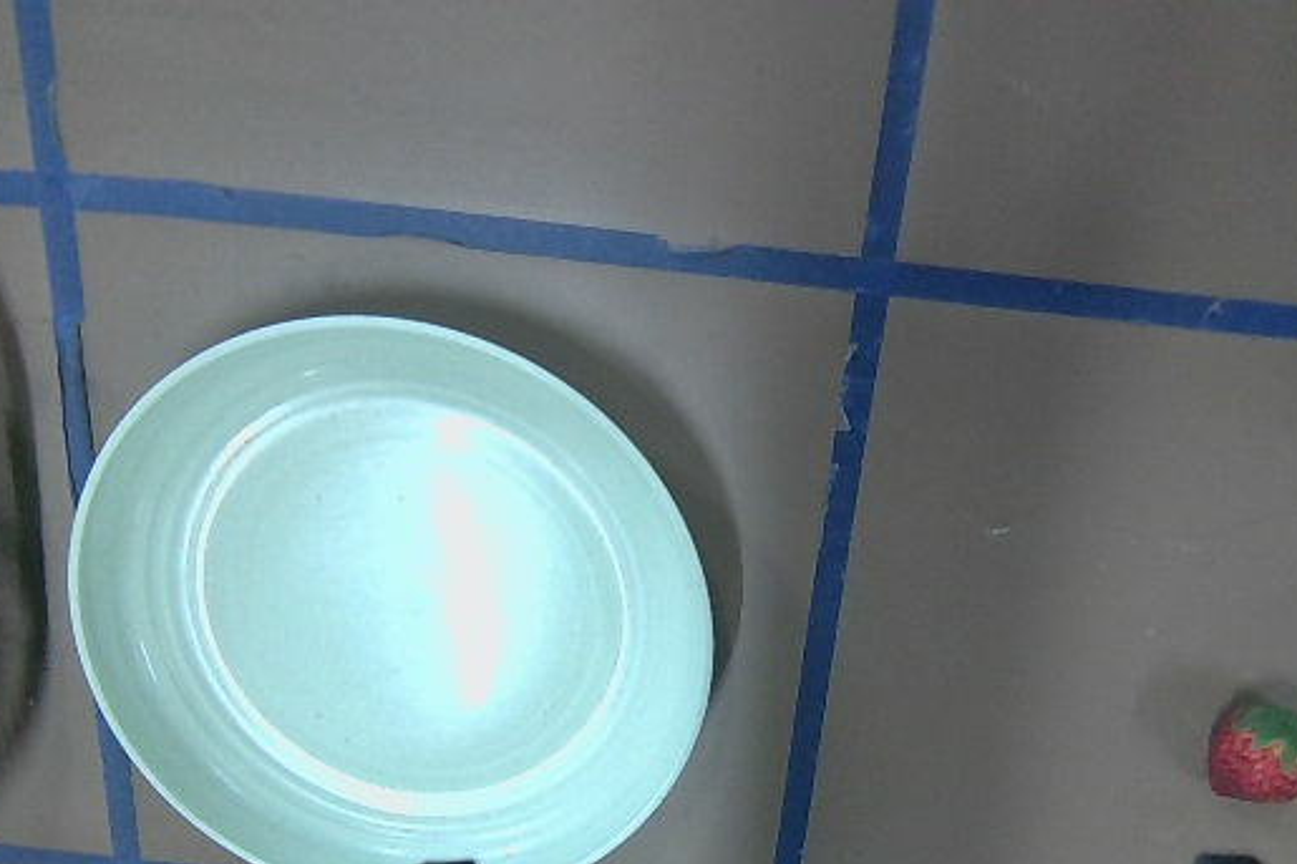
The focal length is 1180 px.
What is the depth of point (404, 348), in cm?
33.3
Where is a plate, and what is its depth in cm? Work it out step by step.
Pixel: (389, 590)
Opposite edges: (75, 616), (707, 601)
Apparent size = sqrt((707 - 75)^2 + (616 - 601)^2) = 632 px
True size ≈ 19.4 cm
Depth = focal length * true size / apparent size = 1180 * 19.4 / 632 = 36.2 cm
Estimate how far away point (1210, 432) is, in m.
0.357
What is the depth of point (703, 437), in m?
0.360
